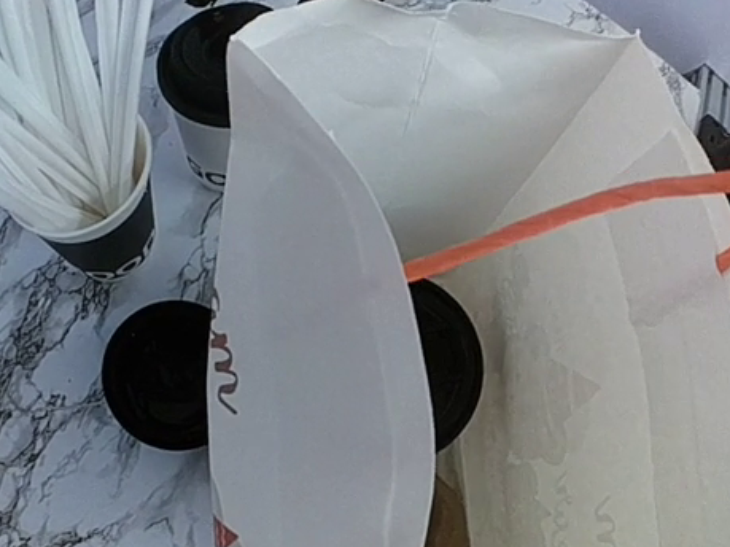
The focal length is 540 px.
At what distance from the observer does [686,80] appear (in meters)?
0.583

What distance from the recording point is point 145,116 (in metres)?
0.391

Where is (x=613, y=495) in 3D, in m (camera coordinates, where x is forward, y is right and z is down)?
(0.197, 0.105, 0.093)

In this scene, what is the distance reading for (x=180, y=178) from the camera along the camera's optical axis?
380 millimetres

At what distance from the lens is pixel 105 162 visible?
27.7 centimetres

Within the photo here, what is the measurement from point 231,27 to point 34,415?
27.3 cm

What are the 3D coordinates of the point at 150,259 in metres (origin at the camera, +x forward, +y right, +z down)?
(0.354, -0.149, -0.011)

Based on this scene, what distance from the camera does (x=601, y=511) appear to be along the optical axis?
200 mm

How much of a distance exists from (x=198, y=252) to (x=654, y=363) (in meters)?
0.294

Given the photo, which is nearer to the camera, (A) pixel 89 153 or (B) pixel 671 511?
(B) pixel 671 511

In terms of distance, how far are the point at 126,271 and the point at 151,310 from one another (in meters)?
0.043

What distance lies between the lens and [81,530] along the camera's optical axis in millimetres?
283

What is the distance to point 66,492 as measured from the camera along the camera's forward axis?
0.289 m

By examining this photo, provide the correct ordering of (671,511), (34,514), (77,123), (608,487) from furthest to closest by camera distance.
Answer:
(34,514) > (77,123) > (608,487) > (671,511)

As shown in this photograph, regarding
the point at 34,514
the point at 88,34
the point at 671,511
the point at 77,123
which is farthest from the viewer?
the point at 88,34

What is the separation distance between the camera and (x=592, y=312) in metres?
0.230

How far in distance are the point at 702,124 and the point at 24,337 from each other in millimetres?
733

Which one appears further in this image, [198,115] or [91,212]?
[91,212]

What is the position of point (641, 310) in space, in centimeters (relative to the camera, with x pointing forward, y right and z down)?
(20.5, 11.6, 1.4)

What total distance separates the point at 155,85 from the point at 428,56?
0.960 feet

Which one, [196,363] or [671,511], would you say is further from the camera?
[196,363]

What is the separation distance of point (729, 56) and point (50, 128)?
2.571 feet

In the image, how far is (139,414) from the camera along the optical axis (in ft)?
0.956
